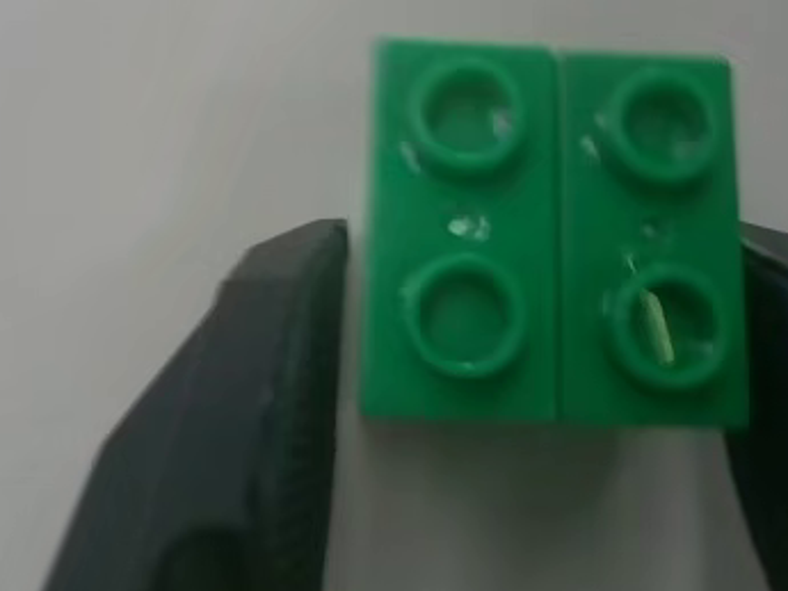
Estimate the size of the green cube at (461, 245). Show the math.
Real size ≈ 3.3 cm
Opposite edges: (458, 419), (465, 47)
Size in the image = √((465 - 458)² + (419 - 47)²) = 372 px
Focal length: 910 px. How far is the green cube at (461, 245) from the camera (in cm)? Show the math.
Depth = focal length × real size / size in the image = 910 × 3.3 / 372 = 8.1 cm
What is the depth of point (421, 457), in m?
0.094
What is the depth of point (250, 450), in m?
0.063
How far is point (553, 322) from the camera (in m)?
0.079
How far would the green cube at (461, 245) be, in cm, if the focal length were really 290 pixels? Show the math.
Depth = focal length × real size / size in the image = 290 × 3.3 / 372 = 2.6 cm
